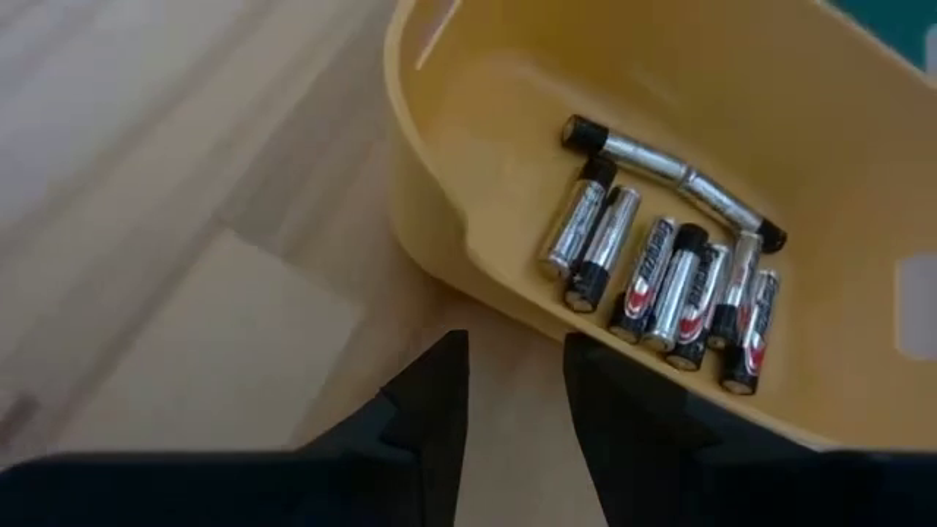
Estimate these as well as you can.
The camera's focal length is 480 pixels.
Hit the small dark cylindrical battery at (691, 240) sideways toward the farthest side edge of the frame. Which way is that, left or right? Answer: left
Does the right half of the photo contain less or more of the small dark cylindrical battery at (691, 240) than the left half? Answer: more
